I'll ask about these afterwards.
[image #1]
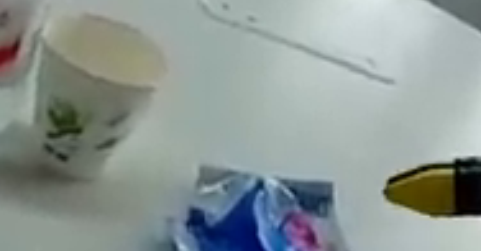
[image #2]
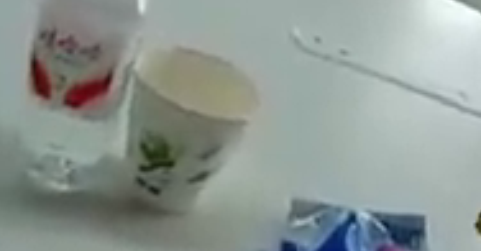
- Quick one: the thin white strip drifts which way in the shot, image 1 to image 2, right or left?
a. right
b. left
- a. right
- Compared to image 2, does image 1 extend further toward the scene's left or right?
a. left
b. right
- b. right
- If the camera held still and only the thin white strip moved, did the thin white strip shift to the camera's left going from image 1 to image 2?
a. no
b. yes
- a. no
